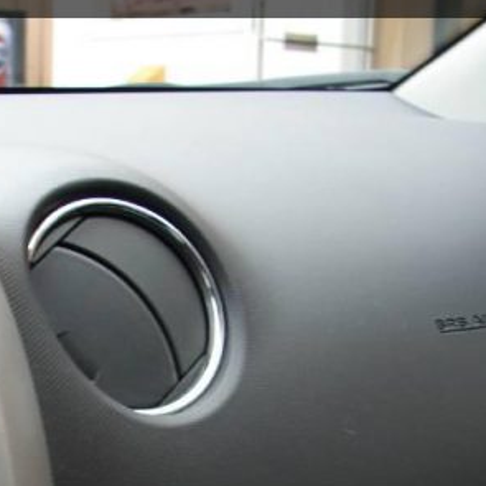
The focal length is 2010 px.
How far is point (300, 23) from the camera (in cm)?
95.5
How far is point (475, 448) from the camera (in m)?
0.69
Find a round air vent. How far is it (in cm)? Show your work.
Location: (129, 302)
Edge pixels: (63, 206), (198, 397)
Size in the image = √((198 − 63)² + (397 − 206)²) = 234 px
Real size ≈ 7.5 cm
Depth = focal length × real size / size in the image = 2010 × 7.5 / 234 = 64.4 cm
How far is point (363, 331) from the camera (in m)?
0.67
